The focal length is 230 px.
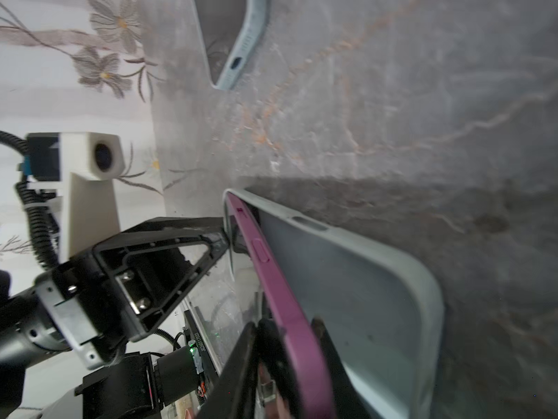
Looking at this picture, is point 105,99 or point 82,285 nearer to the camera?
point 82,285

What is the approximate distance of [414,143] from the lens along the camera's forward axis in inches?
2.70

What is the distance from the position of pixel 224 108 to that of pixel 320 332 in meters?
0.161

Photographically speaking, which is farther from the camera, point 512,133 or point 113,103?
point 113,103

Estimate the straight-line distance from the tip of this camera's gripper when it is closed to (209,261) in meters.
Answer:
0.093

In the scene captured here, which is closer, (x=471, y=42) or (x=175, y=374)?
(x=471, y=42)

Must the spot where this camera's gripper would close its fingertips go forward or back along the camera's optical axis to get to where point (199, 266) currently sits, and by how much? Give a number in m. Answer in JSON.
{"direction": "forward", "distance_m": 0.078}

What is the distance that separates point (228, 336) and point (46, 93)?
1.857 feet

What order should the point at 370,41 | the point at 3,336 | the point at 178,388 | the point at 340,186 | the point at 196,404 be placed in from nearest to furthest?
the point at 370,41 → the point at 340,186 → the point at 3,336 → the point at 178,388 → the point at 196,404

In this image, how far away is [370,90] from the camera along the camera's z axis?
0.077 metres

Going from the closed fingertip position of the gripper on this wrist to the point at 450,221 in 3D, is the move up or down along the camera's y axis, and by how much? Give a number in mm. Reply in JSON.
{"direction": "up", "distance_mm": 44}

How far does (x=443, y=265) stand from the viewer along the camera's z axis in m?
0.068

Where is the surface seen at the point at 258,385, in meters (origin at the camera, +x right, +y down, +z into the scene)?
(-0.007, 0.055, 0.082)

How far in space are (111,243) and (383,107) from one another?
6.82 inches

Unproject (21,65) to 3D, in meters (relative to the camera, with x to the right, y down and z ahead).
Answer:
(-0.483, -0.251, 0.445)

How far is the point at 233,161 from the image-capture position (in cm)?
18.3

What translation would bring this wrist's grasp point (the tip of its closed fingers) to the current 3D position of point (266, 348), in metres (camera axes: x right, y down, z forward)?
(-0.005, -0.004, -0.016)

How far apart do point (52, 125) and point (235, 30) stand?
569 mm

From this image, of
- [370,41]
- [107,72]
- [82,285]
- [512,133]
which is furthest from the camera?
[107,72]

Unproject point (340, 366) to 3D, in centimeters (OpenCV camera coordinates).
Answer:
(1.9, 4.4, 7.3)

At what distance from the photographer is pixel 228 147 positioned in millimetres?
187

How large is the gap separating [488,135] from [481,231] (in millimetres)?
22

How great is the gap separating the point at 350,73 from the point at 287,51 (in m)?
0.042

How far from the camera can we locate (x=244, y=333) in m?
0.087

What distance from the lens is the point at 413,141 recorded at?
0.069m

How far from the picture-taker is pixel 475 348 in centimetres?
6.5

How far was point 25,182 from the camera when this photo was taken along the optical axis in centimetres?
17.0
